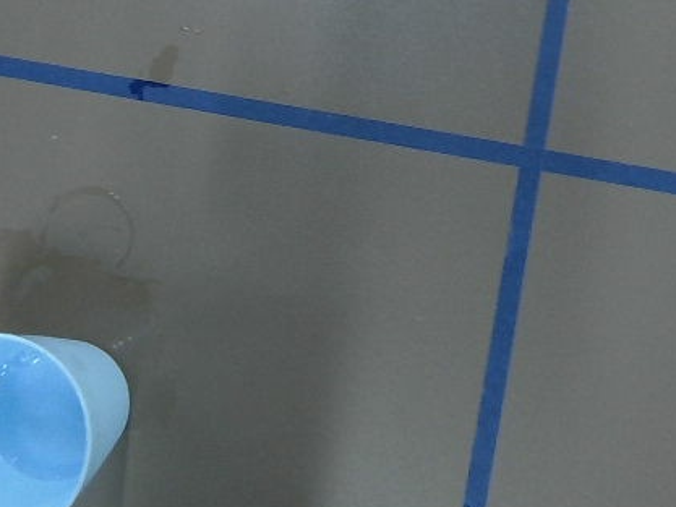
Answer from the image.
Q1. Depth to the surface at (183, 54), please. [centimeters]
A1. 35.0

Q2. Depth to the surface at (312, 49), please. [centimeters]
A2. 34.9

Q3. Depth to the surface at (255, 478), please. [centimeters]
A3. 35.2

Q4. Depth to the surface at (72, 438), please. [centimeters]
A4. 34.2

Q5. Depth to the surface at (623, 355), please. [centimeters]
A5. 34.8

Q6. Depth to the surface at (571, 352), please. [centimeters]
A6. 34.9

